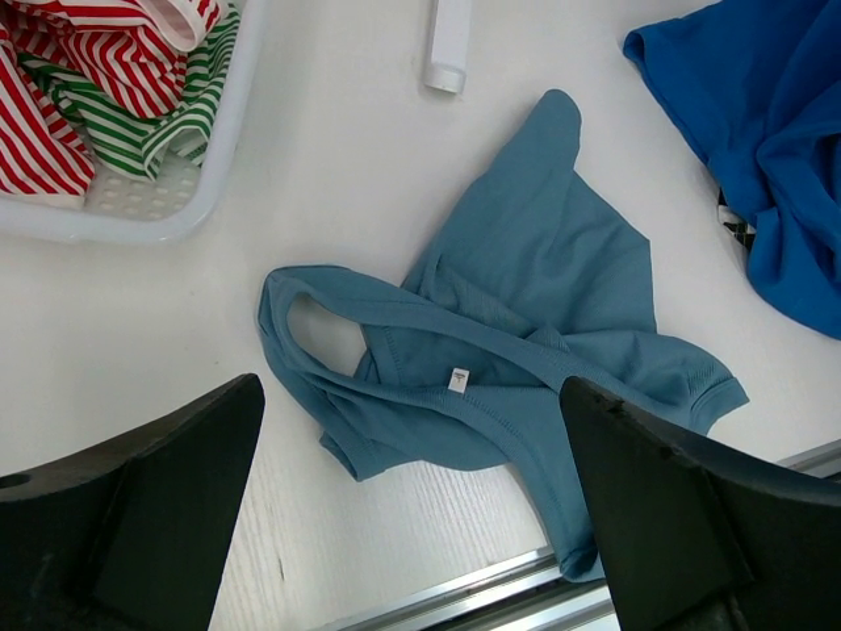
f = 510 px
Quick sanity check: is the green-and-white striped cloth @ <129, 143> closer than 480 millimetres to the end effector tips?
yes
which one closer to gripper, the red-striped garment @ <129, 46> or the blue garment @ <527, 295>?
the blue garment
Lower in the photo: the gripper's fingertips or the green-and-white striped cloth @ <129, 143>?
the gripper's fingertips
